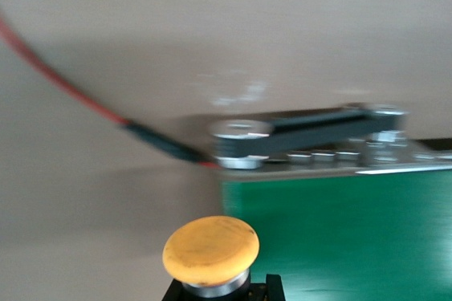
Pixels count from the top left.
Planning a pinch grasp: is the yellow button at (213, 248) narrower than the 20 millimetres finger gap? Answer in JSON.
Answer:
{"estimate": false}
